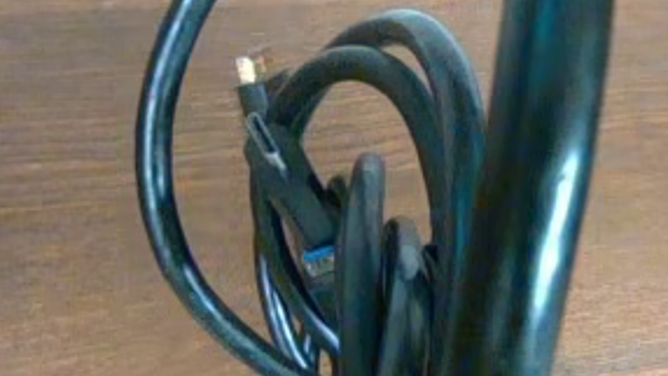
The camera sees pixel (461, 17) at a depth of 0.461 m.
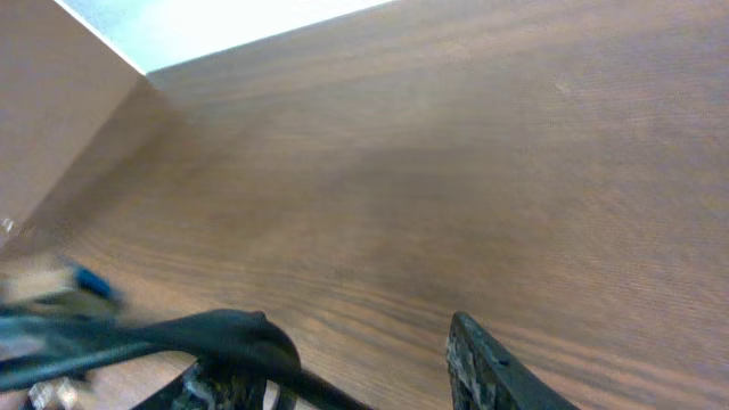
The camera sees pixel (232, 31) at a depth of 0.652 m.
